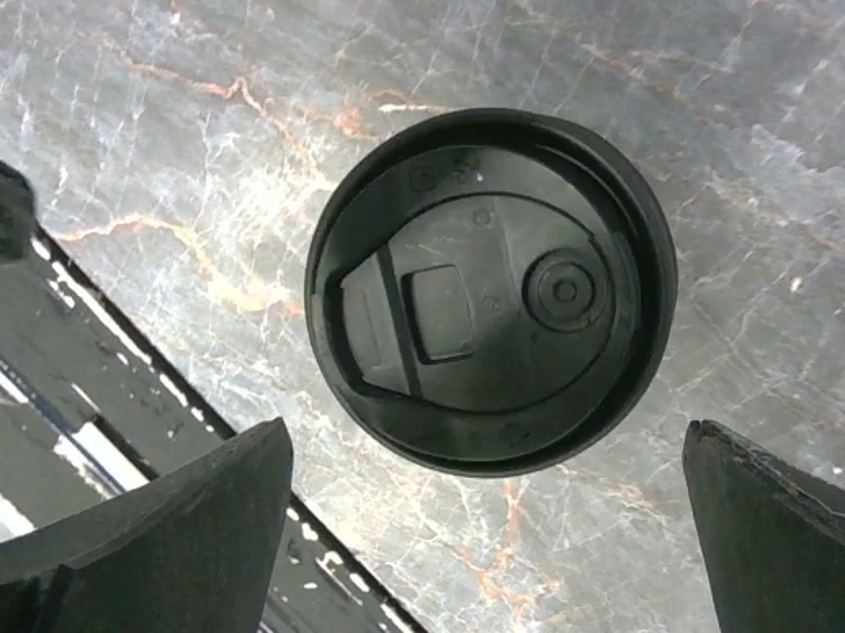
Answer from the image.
Input: How far in the gripper's pointing direction does the lid lie beyond the fingertips in cm? Tell me briefly.
Output: 2.9 cm forward.
Input: Is the gripper's aim off the lid by no more than 0.9 cm? Answer yes or no.
Output: no
